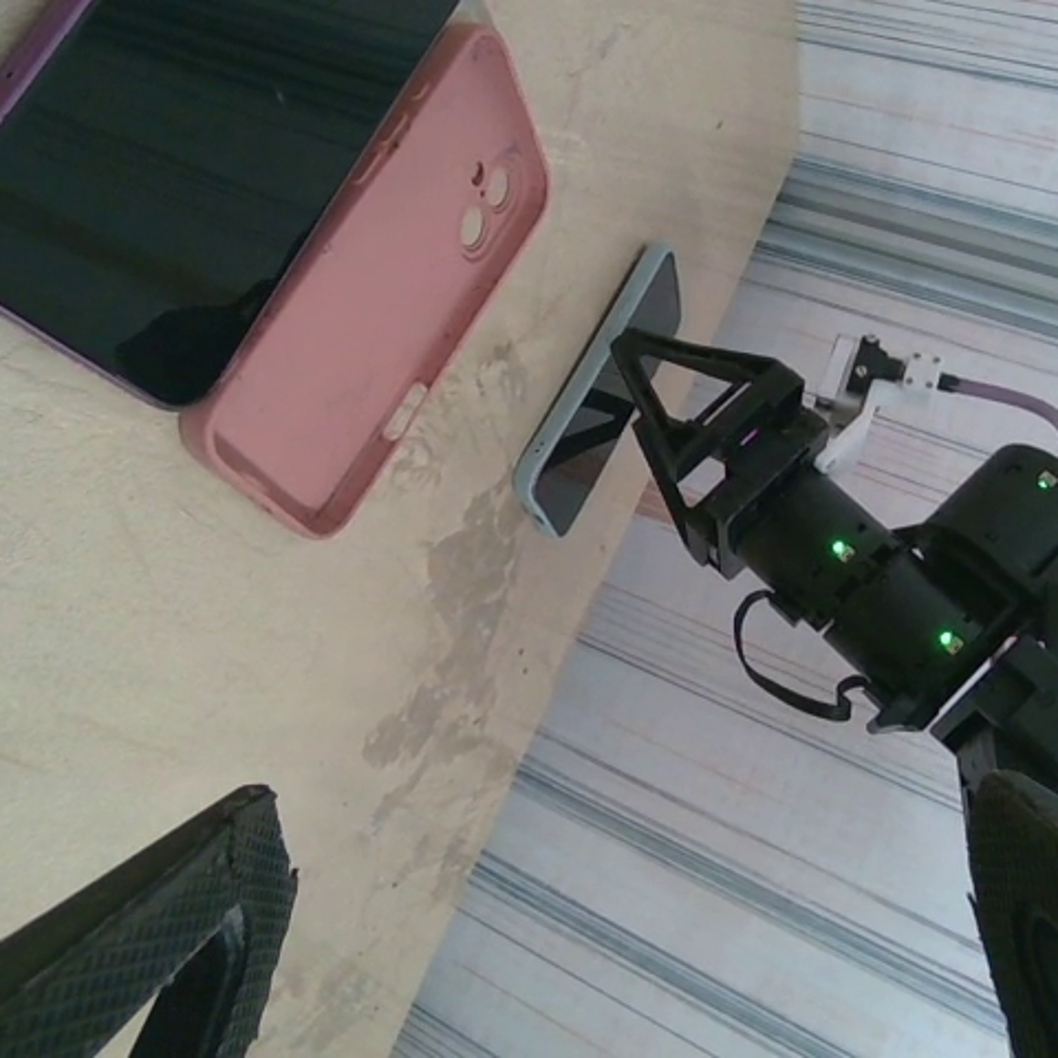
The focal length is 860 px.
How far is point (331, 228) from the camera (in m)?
0.219
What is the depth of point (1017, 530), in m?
0.369
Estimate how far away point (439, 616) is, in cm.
37.6
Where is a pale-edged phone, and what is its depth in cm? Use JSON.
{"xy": [569, 450], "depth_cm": 41.3}
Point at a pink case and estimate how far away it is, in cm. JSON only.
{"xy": [369, 318], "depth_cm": 25.8}
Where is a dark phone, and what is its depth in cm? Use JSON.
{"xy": [148, 192], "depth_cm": 17.1}
